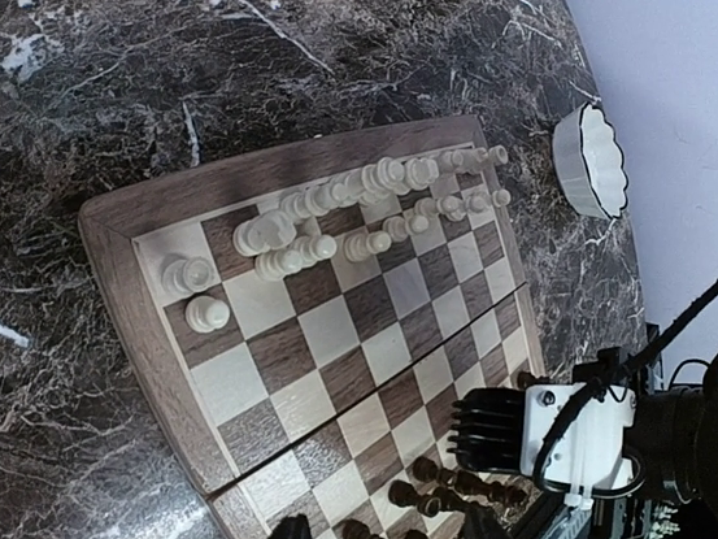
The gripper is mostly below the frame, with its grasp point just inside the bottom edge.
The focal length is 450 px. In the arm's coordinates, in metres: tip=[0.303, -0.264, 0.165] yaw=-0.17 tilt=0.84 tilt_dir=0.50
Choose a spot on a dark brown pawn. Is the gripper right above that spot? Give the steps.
Dark brown pawn: at (357, 535)
Going straight down, the gripper lands at: (205, 432)
Offset right in the image ~ 0.079 m
Offset up in the image ~ -0.073 m
Image right, in the arm's axes = (cos(yaw), sin(yaw)) = (cos(-0.17), sin(-0.17)) = (0.986, -0.169)
Image up, in the arm's axes = (-sin(yaw), cos(yaw)) = (0.169, 0.986)
Move = offset right * image right + offset up * image up = 0.079 * (0.986, -0.169) + (-0.073) * (0.169, 0.986) = (0.066, -0.085) m
Goal = tip + move = (0.303, -0.264) + (0.066, -0.085) = (0.369, -0.349) m
Distance to move = sqrt(0.066**2 + (-0.085)**2) = 0.108 m
Lined up (within 0.02 m)? 0.108 >= 0.02, so no
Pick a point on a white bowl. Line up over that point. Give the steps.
White bowl: at (588, 185)
Going straight down, the gripper lands at: (205, 432)
Offset right in the image ~ 0.375 m
Offset up in the image ~ 0.186 m
Image right, in the arm's axes = (cos(yaw), sin(yaw)) = (cos(-0.17), sin(-0.17)) = (0.986, -0.169)
Image up, in the arm's axes = (-sin(yaw), cos(yaw)) = (0.169, 0.986)
Move = offset right * image right + offset up * image up = 0.375 * (0.986, -0.169) + 0.186 * (0.169, 0.986) = (0.401, 0.120) m
Goal = tip + move = (0.303, -0.264) + (0.401, 0.120) = (0.704, -0.144) m
Distance to move = sqrt(0.401**2 + 0.120**2) = 0.419 m
Lined up already (within 0.02 m)? 0.419 >= 0.02, so no
